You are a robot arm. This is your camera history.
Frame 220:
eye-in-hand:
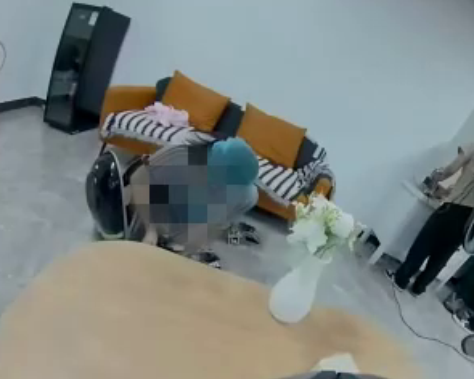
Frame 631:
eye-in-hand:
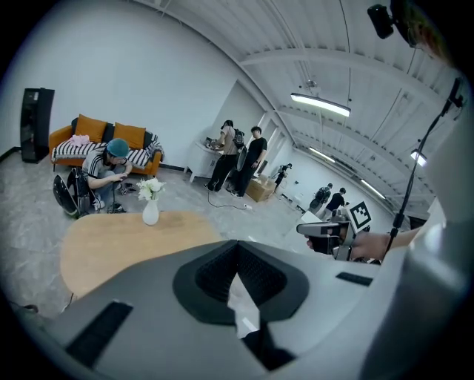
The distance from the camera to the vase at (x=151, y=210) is 1.8 feet.
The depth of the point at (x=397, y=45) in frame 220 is 5.6 feet.
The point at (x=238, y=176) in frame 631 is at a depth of 9.2 feet.
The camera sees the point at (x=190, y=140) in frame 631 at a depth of 7.2 feet.
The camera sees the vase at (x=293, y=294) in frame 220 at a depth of 1.6 feet.
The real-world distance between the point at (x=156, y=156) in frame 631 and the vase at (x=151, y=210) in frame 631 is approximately 4.0 feet.
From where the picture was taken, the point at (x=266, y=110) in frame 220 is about 7.1 feet away.
